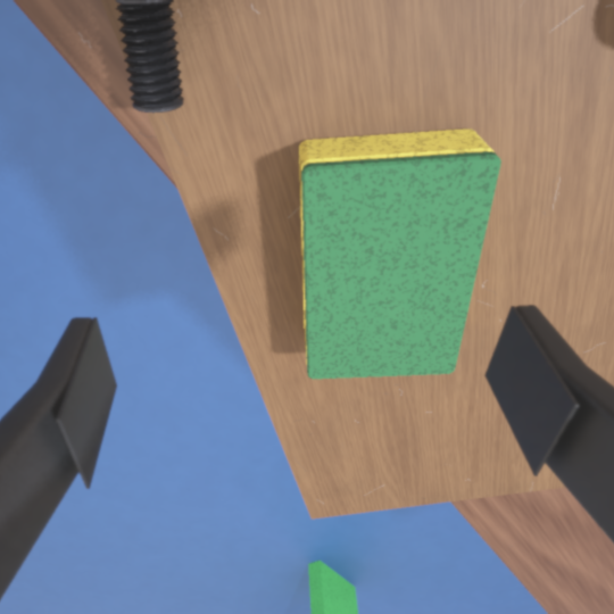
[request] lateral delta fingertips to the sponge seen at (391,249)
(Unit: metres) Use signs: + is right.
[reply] 0.047
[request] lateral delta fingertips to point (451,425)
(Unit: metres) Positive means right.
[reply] 0.117
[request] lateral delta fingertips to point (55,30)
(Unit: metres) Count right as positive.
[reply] -0.086
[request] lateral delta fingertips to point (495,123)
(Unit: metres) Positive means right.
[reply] 0.090
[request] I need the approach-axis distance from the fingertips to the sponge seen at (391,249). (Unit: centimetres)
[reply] 9.1
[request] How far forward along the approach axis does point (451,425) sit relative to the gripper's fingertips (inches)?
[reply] 4.6
